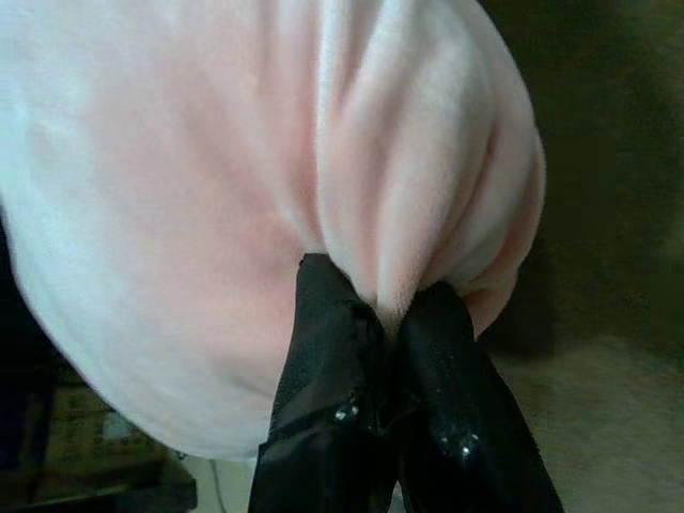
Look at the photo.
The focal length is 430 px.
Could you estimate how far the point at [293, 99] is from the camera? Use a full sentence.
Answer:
The range from the camera to the point at [293, 99] is 8.6 cm.
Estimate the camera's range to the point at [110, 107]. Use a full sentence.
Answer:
Along the camera's viewing axis, the point at [110, 107] is 10.7 cm out.
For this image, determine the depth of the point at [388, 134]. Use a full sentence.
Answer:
In this image, the depth of the point at [388, 134] is roughly 7.7 cm.
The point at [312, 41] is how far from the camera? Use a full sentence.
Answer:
From the lens, the point at [312, 41] is about 8.1 cm away.
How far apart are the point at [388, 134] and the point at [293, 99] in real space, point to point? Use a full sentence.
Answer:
The point at [388, 134] and the point at [293, 99] sit about 2.2 cm from each other.
